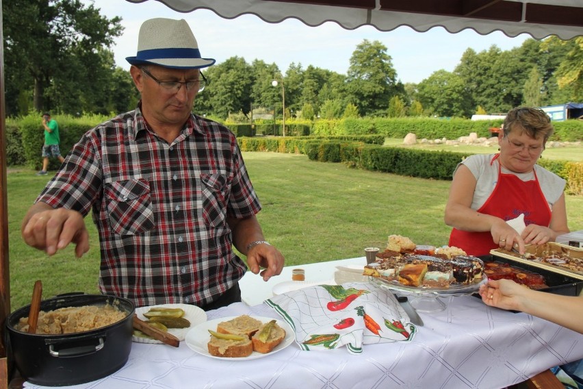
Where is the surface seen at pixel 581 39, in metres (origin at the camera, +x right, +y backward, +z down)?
(13.42, -21.44, -7.18)

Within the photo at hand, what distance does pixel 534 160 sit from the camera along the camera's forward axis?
8.71 feet

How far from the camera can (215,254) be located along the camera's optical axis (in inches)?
80.2

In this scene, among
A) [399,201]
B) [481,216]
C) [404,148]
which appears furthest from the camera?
[404,148]

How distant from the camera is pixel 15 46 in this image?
2388cm

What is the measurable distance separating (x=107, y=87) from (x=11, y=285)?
29.6 metres

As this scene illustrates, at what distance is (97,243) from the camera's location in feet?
24.0

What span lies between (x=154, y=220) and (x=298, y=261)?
4.66m

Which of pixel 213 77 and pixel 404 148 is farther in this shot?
pixel 213 77

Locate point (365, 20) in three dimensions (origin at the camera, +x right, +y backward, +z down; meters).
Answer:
(0.53, -3.32, -1.24)

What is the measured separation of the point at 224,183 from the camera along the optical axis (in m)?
2.14

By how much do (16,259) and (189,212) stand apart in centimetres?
551

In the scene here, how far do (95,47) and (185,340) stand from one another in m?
31.5

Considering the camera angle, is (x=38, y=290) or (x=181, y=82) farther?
(x=181, y=82)

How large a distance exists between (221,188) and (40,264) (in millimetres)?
5144

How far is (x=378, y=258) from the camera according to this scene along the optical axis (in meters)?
1.98

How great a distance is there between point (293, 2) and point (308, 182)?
10.9 m

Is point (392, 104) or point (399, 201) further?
point (392, 104)

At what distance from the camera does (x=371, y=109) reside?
195 ft

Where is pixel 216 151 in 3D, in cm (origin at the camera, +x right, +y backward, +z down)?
(-35, -217, -20)

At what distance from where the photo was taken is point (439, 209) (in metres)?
10.1

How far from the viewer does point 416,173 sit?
15.1m

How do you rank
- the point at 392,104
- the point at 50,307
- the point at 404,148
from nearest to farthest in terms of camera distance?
the point at 50,307, the point at 404,148, the point at 392,104
